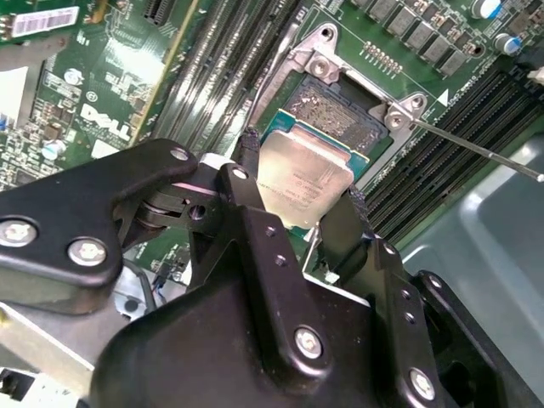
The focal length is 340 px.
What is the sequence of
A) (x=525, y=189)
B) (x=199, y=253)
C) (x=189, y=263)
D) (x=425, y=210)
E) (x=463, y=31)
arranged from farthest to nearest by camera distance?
1. (x=189, y=263)
2. (x=425, y=210)
3. (x=525, y=189)
4. (x=463, y=31)
5. (x=199, y=253)

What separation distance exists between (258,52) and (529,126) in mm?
138

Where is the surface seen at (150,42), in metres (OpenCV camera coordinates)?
(-0.056, -0.074, 0.156)

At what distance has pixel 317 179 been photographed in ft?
0.479

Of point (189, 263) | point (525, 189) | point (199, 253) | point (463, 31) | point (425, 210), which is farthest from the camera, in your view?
point (189, 263)

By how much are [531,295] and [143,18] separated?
0.207 meters

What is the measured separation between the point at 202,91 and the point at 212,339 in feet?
0.433

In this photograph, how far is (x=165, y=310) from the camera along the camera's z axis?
6.2 centimetres

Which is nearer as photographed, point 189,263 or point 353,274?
point 353,274

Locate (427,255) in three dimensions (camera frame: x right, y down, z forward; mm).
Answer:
(93, 32, 200)

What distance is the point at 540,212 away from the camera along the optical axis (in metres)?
0.157

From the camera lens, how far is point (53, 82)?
6.58 inches

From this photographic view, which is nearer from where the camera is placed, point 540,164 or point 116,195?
point 116,195

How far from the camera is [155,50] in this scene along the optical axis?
0.157 meters

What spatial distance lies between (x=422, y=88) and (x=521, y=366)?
0.413 feet

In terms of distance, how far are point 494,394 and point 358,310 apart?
3.6cm

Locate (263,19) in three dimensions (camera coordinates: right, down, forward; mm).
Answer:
(-3, -80, 147)

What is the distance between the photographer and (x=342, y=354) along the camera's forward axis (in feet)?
0.237

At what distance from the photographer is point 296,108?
16.6cm

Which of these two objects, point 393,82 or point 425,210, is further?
point 425,210

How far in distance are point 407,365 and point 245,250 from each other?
0.042 meters

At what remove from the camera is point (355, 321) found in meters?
0.084

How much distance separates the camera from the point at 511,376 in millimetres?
85
